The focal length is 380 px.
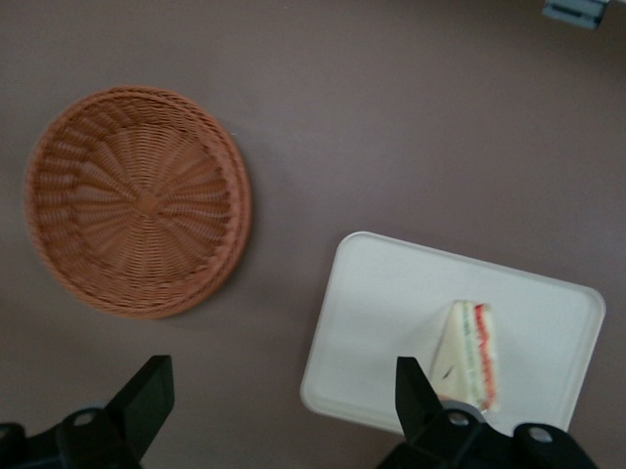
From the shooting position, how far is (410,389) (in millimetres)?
123

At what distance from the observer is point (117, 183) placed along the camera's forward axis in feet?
1.694

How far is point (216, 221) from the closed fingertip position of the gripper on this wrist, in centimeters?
37.9

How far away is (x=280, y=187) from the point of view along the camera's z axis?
524mm

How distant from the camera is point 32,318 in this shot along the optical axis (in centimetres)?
54.5

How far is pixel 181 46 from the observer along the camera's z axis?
51.4 cm

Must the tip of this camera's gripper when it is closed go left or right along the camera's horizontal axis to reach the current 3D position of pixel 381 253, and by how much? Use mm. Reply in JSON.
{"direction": "right", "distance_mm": 103}

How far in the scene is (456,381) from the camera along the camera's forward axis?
0.534 m

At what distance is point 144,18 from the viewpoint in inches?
20.17

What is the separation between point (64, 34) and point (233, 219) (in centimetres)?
34.9

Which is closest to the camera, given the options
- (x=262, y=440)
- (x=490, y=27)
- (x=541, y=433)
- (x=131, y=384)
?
(x=541, y=433)

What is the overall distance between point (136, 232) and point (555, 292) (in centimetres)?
58.5

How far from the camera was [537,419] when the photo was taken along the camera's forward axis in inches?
21.08

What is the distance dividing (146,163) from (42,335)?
0.971 ft

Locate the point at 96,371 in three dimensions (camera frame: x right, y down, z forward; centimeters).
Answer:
(-31.9, 19.2, 54.8)

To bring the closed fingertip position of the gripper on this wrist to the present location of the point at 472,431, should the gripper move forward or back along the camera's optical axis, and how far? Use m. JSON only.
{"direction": "back", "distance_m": 0.066}

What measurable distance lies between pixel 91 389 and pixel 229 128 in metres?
0.427

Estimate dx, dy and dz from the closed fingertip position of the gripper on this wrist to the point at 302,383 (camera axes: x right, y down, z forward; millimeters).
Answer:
(-6, 153, 377)

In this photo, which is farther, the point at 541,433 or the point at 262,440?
the point at 262,440

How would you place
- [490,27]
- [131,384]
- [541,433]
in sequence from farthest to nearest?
[490,27]
[131,384]
[541,433]

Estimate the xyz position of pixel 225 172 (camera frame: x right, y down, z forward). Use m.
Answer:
(-0.119, -0.089, 0.499)

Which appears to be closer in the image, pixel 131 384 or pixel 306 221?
pixel 131 384

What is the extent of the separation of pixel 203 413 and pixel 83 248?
0.289 metres

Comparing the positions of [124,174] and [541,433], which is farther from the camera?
[124,174]

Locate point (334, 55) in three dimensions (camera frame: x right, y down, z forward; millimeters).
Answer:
(25, -249, 511)

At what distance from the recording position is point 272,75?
0.514 m

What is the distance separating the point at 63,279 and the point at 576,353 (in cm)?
70.0
